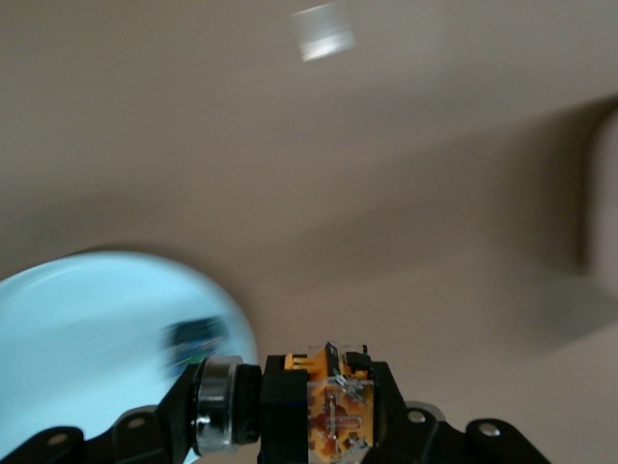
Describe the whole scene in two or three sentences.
A black gripper at the bottom of the view holds a small part with a clear casing and orange pieces inside, above a plain beige-grey surface. To the left is a light blue round dish with a small dark object on it, and a small shiny, pale square lies near the top. A pale object with a rounded edge is partly visible on the right, and the background is blurry.
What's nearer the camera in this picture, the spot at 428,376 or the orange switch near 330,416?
the orange switch near 330,416
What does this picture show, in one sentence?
A black robot-style gripper is holding a small orange and clear component over a beige-grey surface with a light blue dish nearby.
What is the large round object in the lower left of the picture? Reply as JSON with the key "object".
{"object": "light blue round plate or dish"}
